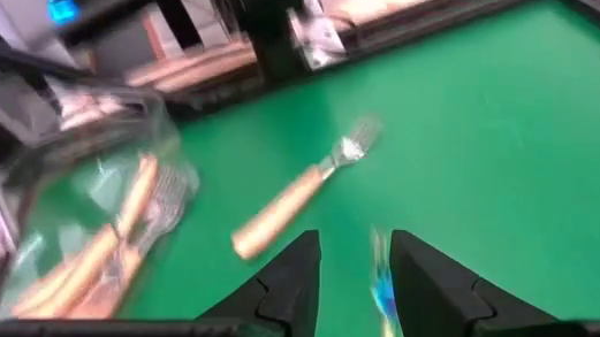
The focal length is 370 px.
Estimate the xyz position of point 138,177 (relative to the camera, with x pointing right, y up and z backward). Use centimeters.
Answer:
(-19.1, -1.1, -45.1)

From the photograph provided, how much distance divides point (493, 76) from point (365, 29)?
0.185m

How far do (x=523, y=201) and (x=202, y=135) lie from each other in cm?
37.0

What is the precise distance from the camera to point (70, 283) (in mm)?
367

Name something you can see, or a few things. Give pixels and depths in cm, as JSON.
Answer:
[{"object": "blue fork", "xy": [382, 303], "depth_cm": 29.1}]

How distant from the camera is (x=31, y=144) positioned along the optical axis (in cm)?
49.6

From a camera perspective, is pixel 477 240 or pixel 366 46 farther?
pixel 366 46

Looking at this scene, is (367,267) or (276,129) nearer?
(367,267)

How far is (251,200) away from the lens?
0.395m

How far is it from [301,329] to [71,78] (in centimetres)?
45.0

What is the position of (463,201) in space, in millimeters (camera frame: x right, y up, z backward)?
(149, -30, -333)

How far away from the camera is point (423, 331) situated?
76 mm

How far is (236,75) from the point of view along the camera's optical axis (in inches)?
20.93

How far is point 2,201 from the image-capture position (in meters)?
0.452

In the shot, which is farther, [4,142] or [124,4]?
[124,4]

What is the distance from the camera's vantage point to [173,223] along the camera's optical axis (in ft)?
1.308

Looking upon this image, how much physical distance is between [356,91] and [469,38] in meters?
0.170

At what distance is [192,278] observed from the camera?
35.1 centimetres
